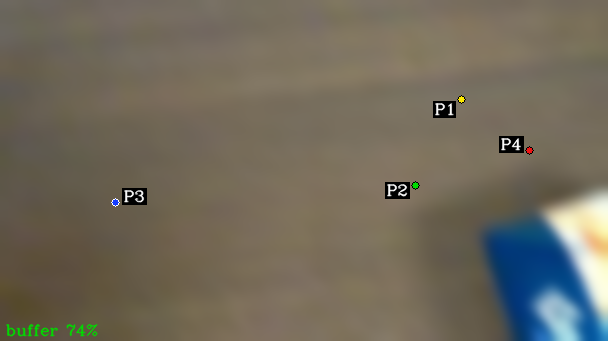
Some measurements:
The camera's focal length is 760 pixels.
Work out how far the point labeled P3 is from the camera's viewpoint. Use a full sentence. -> Along the camera's viewing axis, the point labeled P3 is 0.435 meters out.
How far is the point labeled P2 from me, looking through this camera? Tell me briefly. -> The depth at the point labeled P2 is 0.383 meters.
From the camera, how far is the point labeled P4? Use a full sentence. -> Seen from the camera, the point labeled P4 lies at a depth of 0.373 meters.
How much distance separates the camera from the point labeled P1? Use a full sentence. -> Looking through the camera, the point labeled P1 is about 0.402 meters away.
